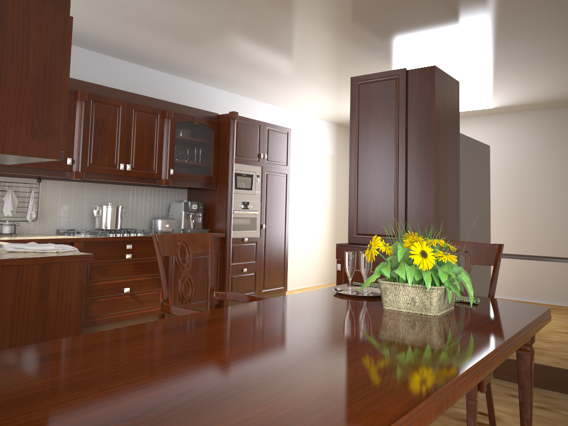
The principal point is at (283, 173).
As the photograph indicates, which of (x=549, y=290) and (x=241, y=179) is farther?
(x=549, y=290)

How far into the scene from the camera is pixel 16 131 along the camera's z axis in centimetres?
214

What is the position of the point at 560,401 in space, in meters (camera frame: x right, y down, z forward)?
(1.59, 1.31, 2.83)

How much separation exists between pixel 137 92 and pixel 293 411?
14.7ft

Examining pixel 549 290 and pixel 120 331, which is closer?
pixel 120 331

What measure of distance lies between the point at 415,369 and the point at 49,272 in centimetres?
186

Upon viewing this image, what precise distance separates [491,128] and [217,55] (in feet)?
13.5

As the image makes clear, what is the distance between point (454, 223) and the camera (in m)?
3.98

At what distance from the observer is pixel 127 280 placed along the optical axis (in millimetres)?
3983

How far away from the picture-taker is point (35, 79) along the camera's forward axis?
2215mm

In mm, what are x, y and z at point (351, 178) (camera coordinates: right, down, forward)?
(567, 43, 4090)

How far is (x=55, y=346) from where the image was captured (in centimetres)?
99

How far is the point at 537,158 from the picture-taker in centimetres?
631

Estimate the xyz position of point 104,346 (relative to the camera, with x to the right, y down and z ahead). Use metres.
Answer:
(-0.37, 0.35, 1.00)

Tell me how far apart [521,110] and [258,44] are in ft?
13.1

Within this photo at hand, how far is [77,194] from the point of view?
4.28m

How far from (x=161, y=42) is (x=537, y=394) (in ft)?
12.2

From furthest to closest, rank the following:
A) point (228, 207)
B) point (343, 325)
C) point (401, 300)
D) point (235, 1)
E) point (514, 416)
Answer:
1. point (228, 207)
2. point (235, 1)
3. point (514, 416)
4. point (401, 300)
5. point (343, 325)

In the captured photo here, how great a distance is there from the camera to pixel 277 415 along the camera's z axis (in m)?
0.69

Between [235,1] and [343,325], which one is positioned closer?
[343,325]

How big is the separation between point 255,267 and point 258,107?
2095 mm

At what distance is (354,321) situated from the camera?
1.29 metres

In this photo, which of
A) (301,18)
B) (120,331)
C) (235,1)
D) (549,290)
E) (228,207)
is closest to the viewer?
(120,331)
